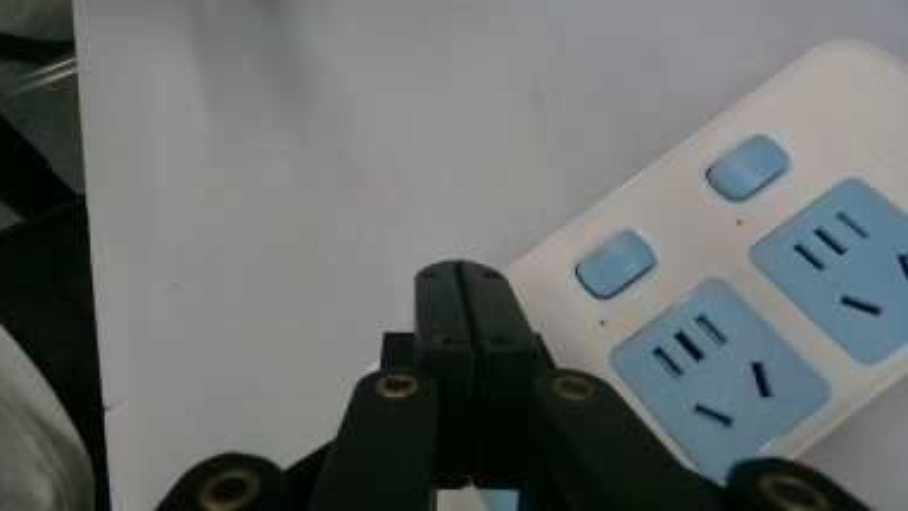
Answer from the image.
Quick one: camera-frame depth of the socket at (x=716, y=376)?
Around 115 millimeters

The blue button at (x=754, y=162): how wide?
Around 11 millimeters

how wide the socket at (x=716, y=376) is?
Around 34 millimeters

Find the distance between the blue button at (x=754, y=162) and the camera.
Around 128 millimeters

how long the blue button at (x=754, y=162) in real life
Around 19 millimeters

